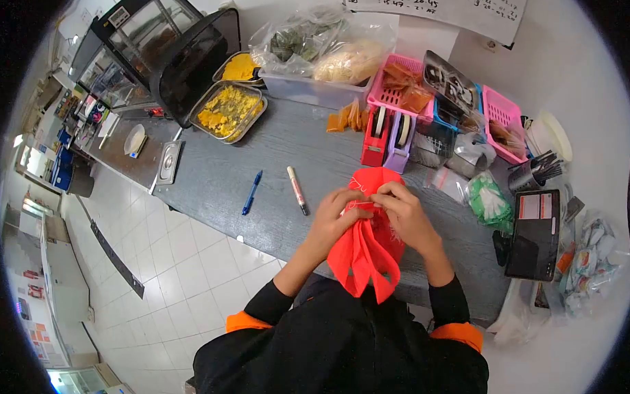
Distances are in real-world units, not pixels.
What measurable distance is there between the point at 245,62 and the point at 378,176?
2.298 ft

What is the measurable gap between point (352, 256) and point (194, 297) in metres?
1.598

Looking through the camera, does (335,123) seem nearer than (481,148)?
No

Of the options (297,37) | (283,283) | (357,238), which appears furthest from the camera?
(297,37)

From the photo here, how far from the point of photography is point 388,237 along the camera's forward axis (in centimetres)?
34.4

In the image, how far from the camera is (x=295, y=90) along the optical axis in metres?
0.624

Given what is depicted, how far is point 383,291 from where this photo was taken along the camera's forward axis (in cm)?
22.2

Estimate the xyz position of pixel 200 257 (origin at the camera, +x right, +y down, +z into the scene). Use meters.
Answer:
(-0.870, 0.448, 1.378)

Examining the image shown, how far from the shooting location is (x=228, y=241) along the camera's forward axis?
1.383m

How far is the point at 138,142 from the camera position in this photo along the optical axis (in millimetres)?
730

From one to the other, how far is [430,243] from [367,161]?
31.7cm

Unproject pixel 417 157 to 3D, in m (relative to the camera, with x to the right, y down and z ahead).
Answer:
(0.288, -0.114, 0.536)

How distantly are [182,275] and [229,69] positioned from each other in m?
1.483

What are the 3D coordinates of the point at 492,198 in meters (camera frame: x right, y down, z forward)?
(0.517, 0.000, 0.453)

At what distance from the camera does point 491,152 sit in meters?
0.420

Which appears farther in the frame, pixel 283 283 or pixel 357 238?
pixel 283 283

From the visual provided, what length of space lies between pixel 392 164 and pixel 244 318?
1.548 feet

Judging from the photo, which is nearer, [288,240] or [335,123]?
[288,240]

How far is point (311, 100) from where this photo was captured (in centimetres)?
63.0

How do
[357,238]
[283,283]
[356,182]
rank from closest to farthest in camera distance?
[357,238], [283,283], [356,182]

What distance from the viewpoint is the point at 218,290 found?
130.6 centimetres

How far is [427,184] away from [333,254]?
39.3 cm

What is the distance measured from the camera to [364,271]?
0.257 m
